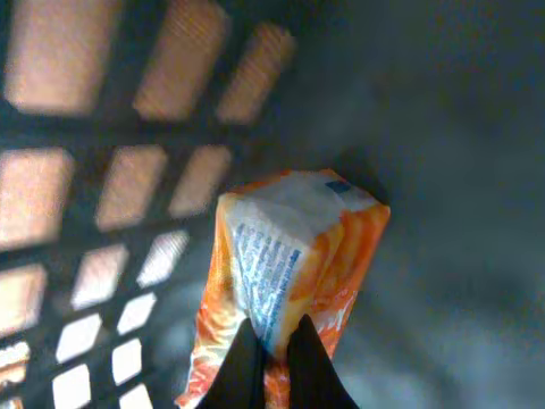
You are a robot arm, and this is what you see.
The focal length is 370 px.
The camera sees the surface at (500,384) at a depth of 9.7 cm.
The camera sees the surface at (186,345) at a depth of 16.7 cm.
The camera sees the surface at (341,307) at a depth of 9.6 cm.
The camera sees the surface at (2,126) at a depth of 6.3 cm.
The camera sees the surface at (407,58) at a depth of 8.8 cm.
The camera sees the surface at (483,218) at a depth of 8.9 cm.
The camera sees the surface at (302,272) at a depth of 7.3 cm.
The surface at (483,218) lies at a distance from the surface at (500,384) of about 4.7 cm.
